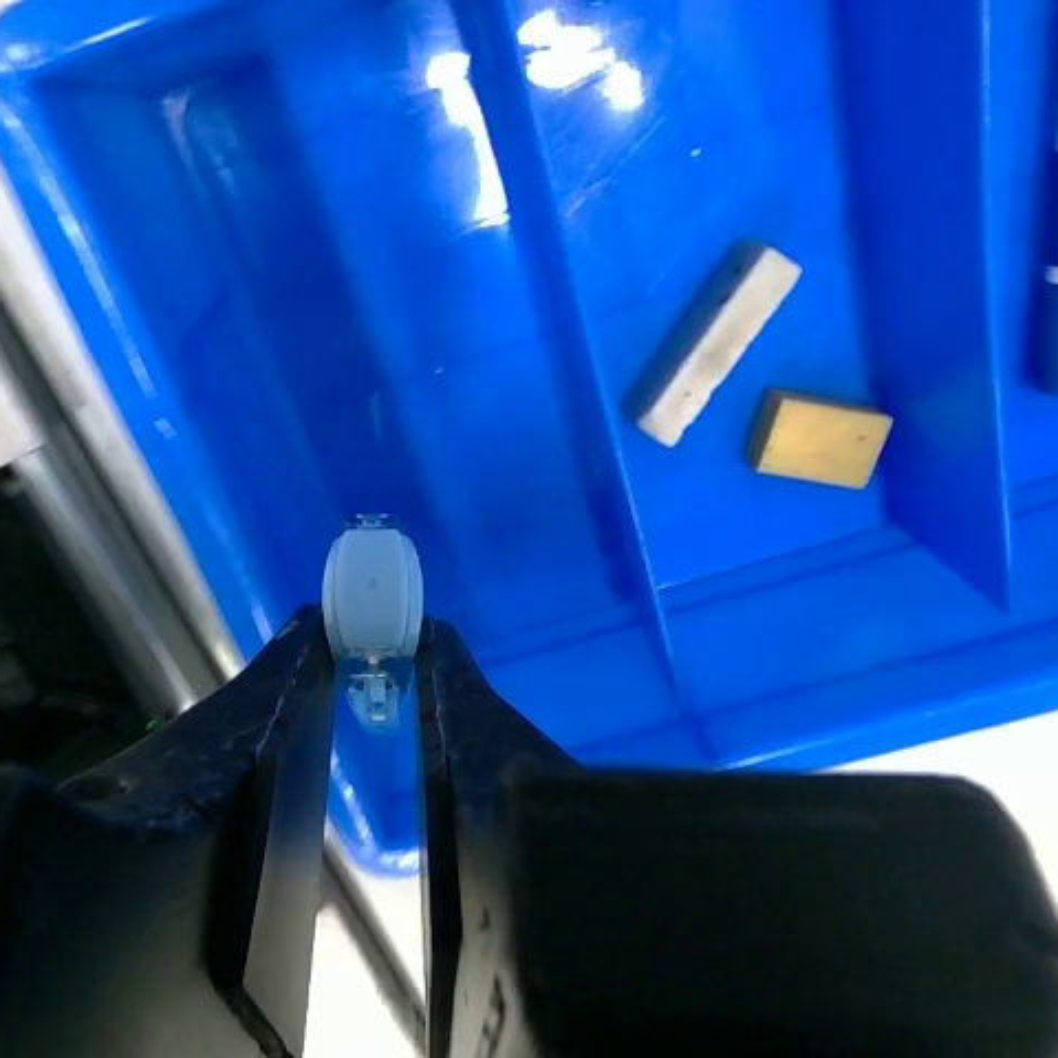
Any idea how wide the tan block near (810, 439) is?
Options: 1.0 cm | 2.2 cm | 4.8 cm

2.2 cm

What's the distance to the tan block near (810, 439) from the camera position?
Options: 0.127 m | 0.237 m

0.237 m

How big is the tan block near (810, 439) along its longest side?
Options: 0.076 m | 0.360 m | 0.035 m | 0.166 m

0.035 m

